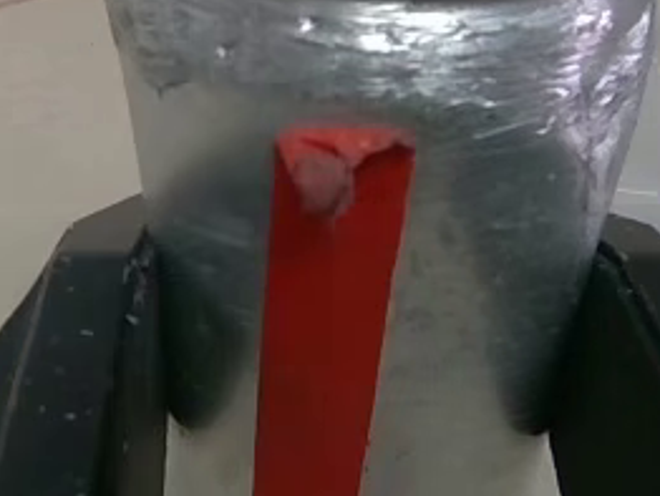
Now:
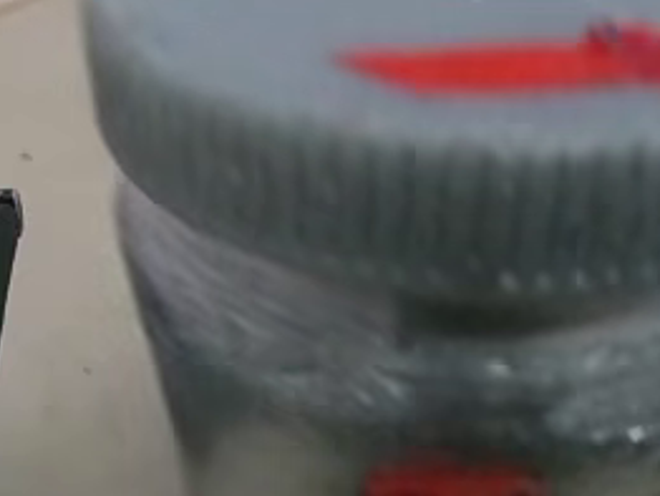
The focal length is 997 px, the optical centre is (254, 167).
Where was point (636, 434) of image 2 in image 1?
moved
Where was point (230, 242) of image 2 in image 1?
moved
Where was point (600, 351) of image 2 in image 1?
moved
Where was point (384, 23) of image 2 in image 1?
moved
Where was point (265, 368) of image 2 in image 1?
moved
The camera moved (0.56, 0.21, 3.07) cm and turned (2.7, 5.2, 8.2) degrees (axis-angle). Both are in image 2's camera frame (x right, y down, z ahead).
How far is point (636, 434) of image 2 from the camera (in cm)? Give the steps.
In image 1: it moved, so can't triangulate
Depth ≈ 5.6 cm
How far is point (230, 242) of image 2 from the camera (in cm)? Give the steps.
In image 1: it moved, so can't triangulate
Depth ≈ 6.0 cm
